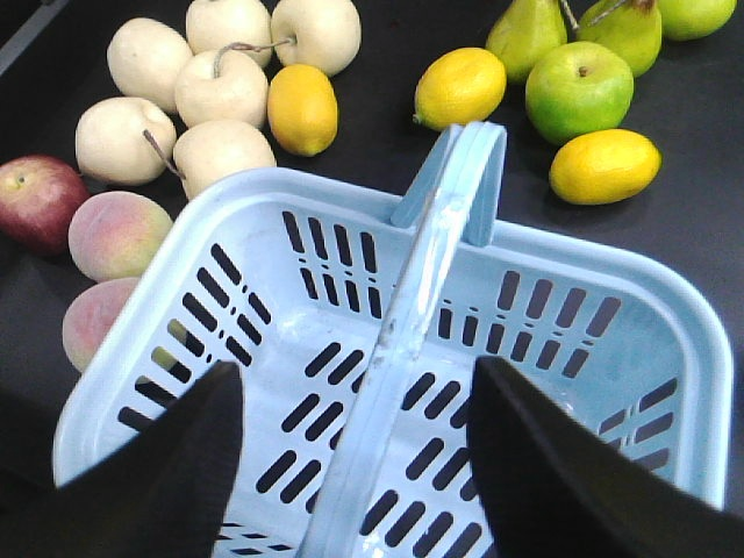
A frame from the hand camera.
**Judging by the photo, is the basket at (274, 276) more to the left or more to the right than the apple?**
right

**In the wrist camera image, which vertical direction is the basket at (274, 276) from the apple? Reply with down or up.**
down

